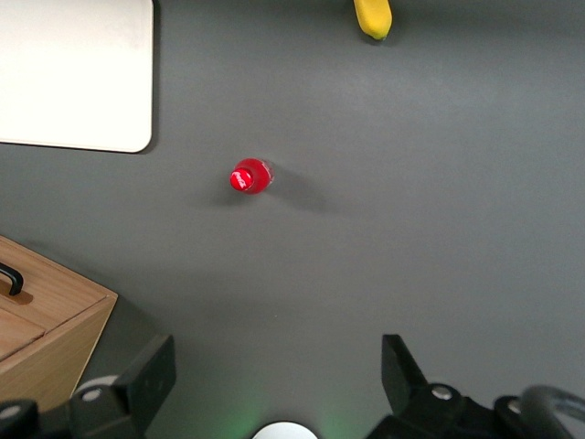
What distance is the spot at (561,221) from the camera at?
Answer:
24 inches, roughly.
Depth of the spot at (266,218) from the viewer?
Answer:
Around 24 inches.
Judging from the image, how far is the spot at (500,47) from the spot at (66,18)?
Answer:
Straight line: 28 inches.
I want to know how far the spot at (569,48) is from the camera.
Answer:
22 inches from the camera.
Less than 60 inches between the lens and the spot at (500,47)? Reply YES or NO.
Answer:
YES.
Give the depth of the spot at (66,18) relative to the camera.
Answer:
It's roughly 23 inches from the lens.
What's the z-distance of the spot at (384,283) from the camera?
Answer:
It's about 25 inches away.
